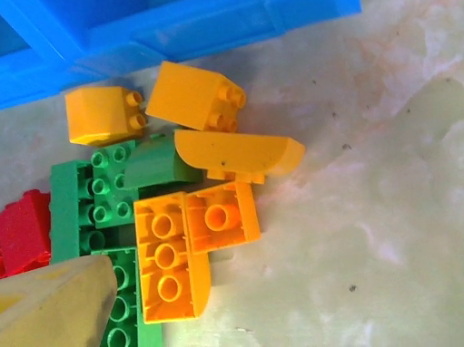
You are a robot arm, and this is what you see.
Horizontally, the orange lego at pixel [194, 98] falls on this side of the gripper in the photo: left
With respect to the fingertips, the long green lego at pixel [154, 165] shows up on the left side of the frame.
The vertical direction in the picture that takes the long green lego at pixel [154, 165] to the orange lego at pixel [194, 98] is up.
